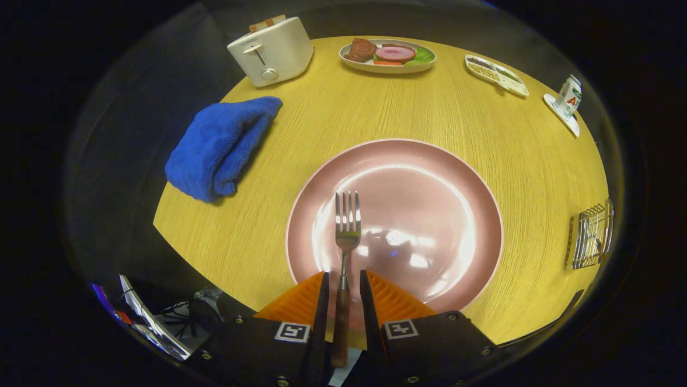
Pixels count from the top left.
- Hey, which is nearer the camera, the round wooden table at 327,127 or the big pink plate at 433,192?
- the big pink plate
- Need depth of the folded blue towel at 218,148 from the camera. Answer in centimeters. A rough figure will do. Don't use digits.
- eighteen centimetres
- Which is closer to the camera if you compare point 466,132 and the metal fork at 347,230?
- the metal fork at 347,230
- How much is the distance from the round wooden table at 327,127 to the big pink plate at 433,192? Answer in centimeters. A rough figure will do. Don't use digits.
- sixteen centimetres
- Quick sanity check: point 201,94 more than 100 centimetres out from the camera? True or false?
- false
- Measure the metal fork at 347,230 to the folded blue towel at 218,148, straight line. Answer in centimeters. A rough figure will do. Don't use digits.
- eighteen centimetres
